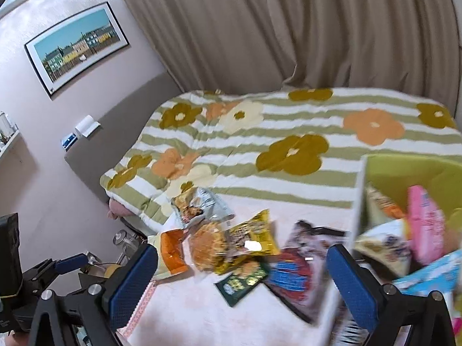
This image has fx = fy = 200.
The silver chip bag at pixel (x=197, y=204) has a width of 10 centimetres.
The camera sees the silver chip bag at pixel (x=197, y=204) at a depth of 39 centimetres.
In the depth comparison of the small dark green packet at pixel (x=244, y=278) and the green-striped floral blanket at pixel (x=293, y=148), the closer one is the small dark green packet.
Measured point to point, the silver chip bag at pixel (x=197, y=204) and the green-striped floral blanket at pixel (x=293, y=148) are 51 centimetres apart.
